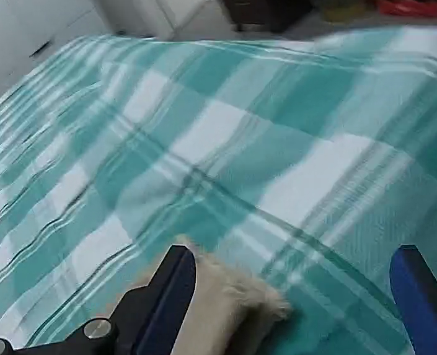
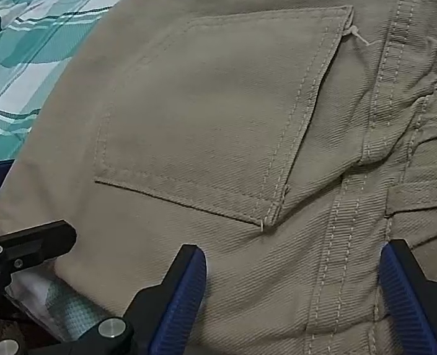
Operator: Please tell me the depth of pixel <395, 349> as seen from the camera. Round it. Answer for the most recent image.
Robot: around 10 cm
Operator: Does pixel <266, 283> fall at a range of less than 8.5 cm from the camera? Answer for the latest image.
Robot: no
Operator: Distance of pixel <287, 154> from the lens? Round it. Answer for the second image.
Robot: around 15 cm
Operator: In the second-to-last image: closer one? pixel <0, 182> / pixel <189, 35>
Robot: pixel <0, 182>
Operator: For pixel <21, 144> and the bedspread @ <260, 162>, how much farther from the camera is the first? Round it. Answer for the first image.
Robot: around 45 cm
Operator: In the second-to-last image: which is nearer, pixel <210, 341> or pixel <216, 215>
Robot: pixel <210, 341>
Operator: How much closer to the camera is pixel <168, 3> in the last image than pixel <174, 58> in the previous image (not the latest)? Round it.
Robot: 27 cm
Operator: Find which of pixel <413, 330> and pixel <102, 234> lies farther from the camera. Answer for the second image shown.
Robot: pixel <102, 234>
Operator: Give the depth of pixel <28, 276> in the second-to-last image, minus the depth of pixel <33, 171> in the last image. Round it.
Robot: 19 cm
